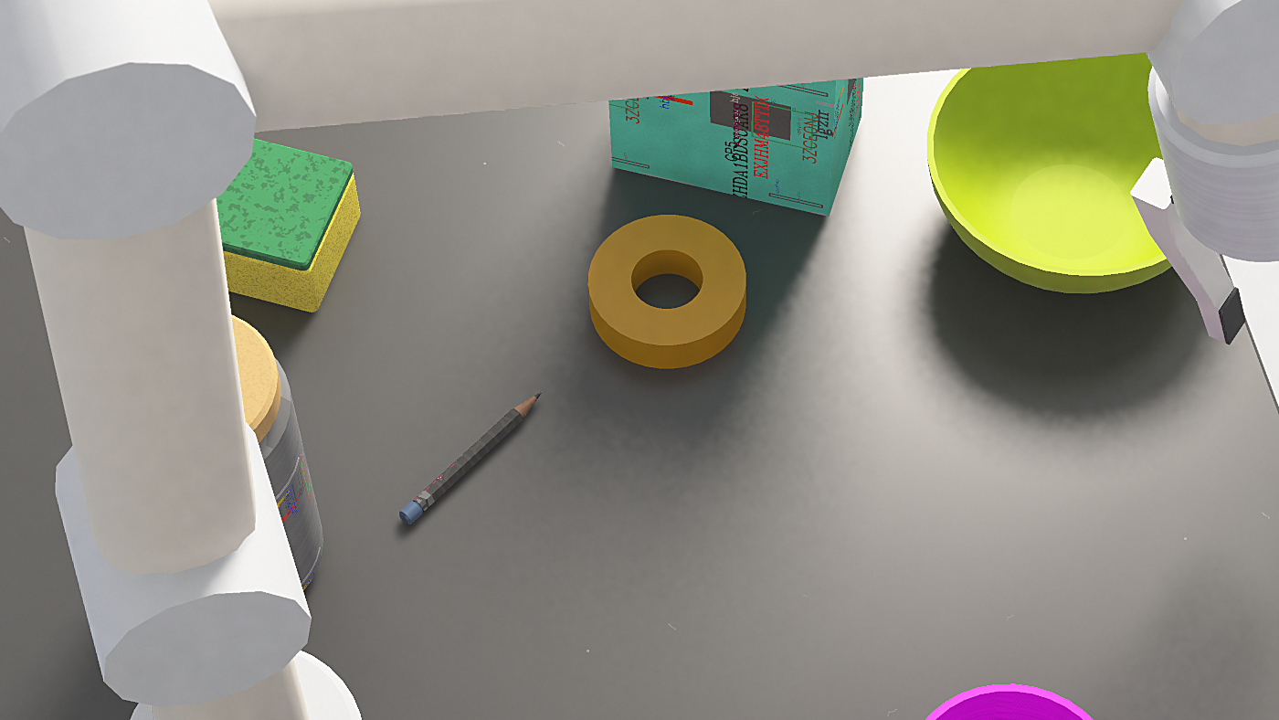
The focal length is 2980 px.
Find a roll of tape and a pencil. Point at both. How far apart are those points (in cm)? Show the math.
Roll of tape: at (667, 327), depth ≈ 131.3 cm
Pencil: at (466, 461), depth ≈ 129.2 cm
Gap across the image ≈ 10.5 cm
Depth gap = 131.3 - 129.2 = 2.1 cm
Distance = √(gap across the image² + depth gap²) = √(10.5² + 2.1²) = 10.7 cm
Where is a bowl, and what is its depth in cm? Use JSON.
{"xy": [1050, 169], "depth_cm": 137.3}
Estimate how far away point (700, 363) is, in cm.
132.5
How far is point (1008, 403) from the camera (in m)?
1.31
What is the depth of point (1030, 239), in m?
1.35
